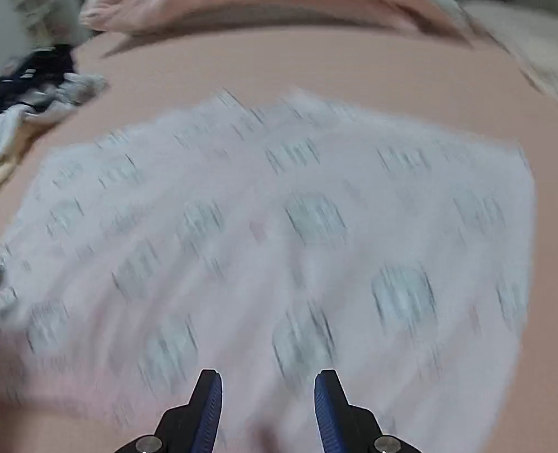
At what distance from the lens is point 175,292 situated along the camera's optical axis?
0.701 feet

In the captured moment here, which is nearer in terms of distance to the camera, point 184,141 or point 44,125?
point 184,141

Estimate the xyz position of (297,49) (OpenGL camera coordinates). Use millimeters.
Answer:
(33, 306, -534)

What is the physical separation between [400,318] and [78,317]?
0.214m

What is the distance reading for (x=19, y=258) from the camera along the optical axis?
269mm

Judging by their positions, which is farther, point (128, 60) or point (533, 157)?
point (128, 60)

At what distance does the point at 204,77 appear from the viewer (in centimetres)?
49.1

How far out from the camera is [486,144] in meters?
0.294

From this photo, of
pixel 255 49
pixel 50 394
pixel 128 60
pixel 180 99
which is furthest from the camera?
pixel 128 60

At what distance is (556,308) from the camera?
166 millimetres

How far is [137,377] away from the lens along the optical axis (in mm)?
173

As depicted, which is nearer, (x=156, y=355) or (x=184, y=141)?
(x=156, y=355)

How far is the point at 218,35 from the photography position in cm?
70.1

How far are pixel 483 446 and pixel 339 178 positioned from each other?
0.700 ft

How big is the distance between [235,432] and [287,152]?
0.233m

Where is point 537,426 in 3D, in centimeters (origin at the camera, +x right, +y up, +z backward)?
(14.0, -9.6, -12.1)

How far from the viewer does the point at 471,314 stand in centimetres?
17.5

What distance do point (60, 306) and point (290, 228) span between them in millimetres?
183

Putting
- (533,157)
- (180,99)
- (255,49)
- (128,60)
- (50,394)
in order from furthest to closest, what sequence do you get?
1. (128,60)
2. (255,49)
3. (180,99)
4. (533,157)
5. (50,394)

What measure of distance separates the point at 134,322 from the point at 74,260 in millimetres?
99

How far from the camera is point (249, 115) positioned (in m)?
0.370

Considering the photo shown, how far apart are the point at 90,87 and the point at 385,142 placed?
1.796 ft

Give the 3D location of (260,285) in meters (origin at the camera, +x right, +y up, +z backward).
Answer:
(-0.012, -0.036, -0.209)
